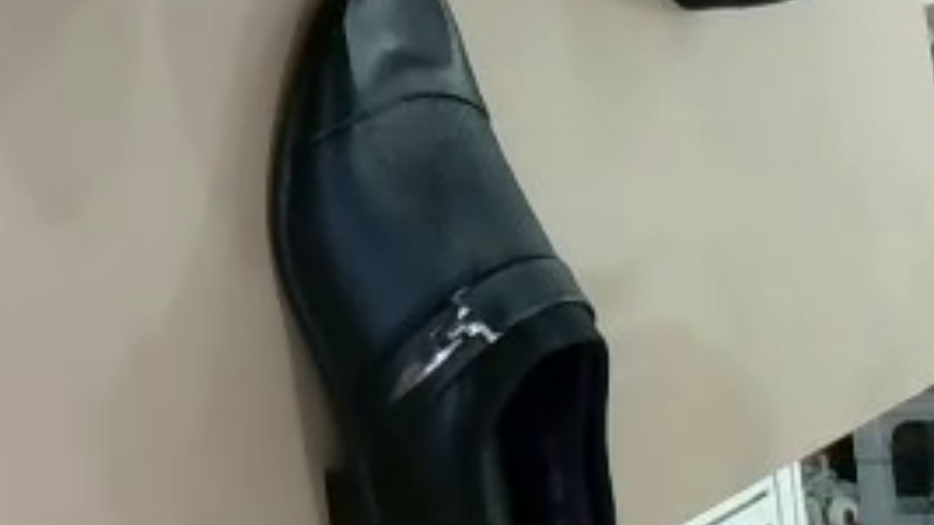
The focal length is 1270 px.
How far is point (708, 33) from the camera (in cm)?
72.4
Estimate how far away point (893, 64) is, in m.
0.94
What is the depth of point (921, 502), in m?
2.83
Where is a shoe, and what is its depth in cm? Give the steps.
Pixel: (446, 323)
Edge pixels: (303, 328), (567, 273)
Size in the image = √((567 - 303)² + (328 - 273)²) = 270 px
Real size ≈ 9.9 cm
Distance = focal length · real size / size in the image = 1270 · 9.9 / 270 = 46.6 cm
